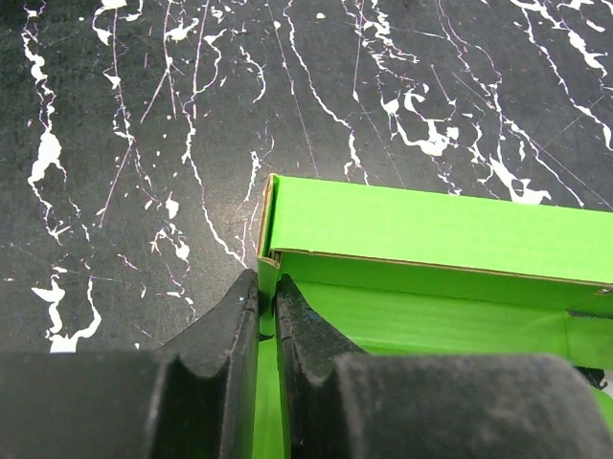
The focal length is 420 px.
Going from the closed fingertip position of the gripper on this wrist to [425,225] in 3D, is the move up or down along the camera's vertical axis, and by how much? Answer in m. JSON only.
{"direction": "up", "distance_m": 0.020}

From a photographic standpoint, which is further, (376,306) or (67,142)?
(67,142)

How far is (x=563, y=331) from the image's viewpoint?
0.172 meters

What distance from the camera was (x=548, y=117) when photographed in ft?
0.755

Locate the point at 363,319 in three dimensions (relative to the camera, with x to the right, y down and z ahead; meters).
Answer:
(0.022, 0.036, 0.165)

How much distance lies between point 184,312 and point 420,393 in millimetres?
149

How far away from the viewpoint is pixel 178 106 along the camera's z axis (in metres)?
0.208

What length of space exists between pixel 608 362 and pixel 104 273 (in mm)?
206

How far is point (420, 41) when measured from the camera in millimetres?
243

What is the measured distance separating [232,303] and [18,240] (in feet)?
0.406

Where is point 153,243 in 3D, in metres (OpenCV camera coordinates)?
(-0.067, 0.006, 0.178)

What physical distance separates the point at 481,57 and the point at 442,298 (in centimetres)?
15.3

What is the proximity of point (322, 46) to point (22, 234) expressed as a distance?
181 millimetres

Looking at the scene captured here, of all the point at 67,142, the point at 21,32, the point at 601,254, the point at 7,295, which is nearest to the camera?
the point at 601,254

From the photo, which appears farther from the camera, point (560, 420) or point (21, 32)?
point (21, 32)

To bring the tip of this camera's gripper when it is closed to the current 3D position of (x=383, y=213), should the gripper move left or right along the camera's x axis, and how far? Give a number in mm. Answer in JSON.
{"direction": "right", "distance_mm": 34}

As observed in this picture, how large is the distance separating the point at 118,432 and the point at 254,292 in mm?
92

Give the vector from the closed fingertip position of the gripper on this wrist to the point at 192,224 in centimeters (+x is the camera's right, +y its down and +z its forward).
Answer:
(-3.7, -2.2, 3.5)

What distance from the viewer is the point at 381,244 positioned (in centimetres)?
10.1

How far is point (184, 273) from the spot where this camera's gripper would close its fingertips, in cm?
4.6

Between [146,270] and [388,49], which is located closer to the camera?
[146,270]

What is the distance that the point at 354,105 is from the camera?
8.65 inches

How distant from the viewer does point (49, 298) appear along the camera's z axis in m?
0.163

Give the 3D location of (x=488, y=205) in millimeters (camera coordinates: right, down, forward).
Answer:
(47, -6, 112)

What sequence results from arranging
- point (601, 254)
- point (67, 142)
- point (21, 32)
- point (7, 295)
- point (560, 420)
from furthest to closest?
1. point (21, 32)
2. point (67, 142)
3. point (7, 295)
4. point (601, 254)
5. point (560, 420)

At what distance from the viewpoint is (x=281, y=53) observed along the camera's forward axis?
229 millimetres

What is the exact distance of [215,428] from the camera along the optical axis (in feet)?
0.173
